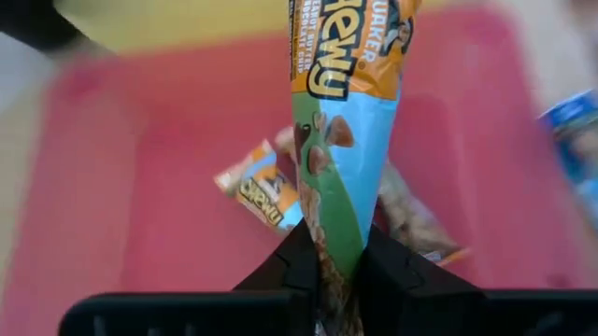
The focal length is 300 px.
Q: How far is the bar located at [345, 121] from me, looking through this camera? [metres]
A: Estimated at 0.071 m.
Q: From where the camera stands, is point [120, 194] or point [407, 21] closer?
A: Point [407, 21] is nearer.
Q: Give me the range from the camera to point [262, 87]. [metres]
A: The camera is 0.208 m from point [262, 87].
